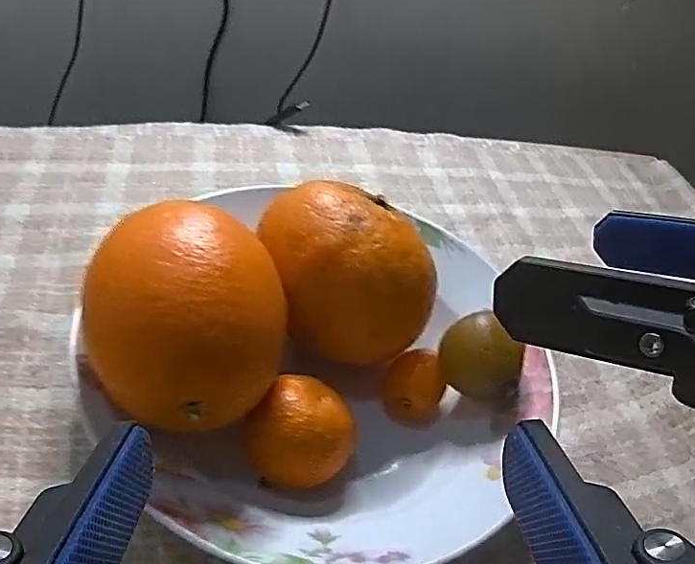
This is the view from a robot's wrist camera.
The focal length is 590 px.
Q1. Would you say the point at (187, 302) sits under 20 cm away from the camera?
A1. Yes

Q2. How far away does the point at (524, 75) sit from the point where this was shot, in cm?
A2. 53.2

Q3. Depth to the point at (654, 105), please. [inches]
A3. 23.2

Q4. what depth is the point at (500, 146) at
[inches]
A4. 16.6

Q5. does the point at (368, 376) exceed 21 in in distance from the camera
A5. No

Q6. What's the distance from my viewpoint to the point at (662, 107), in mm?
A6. 592

